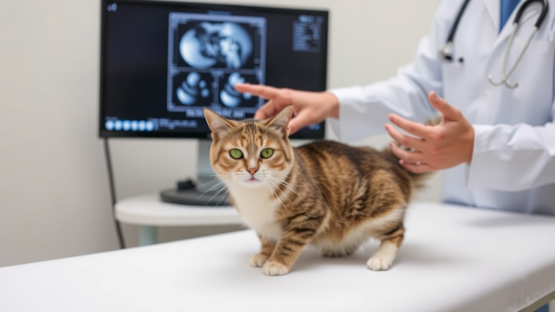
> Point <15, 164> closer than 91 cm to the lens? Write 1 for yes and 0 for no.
0
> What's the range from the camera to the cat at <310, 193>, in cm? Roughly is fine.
100 cm
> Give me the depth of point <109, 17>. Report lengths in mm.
1498 mm
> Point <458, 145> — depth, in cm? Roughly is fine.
112 cm
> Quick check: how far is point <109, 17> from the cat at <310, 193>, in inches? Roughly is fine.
28 in
